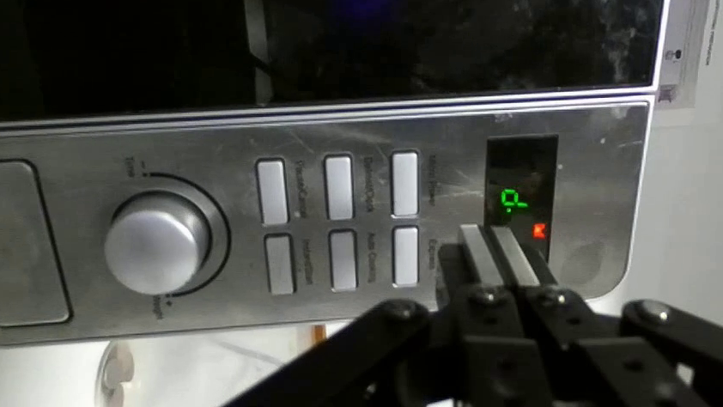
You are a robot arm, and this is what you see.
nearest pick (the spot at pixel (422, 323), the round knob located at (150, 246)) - the spot at pixel (422, 323)
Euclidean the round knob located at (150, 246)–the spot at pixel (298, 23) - 84 mm
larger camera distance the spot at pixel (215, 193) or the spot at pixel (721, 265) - the spot at pixel (721, 265)
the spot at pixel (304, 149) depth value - 205 mm
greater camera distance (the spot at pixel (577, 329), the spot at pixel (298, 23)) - the spot at pixel (298, 23)
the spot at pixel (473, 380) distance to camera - 98 mm
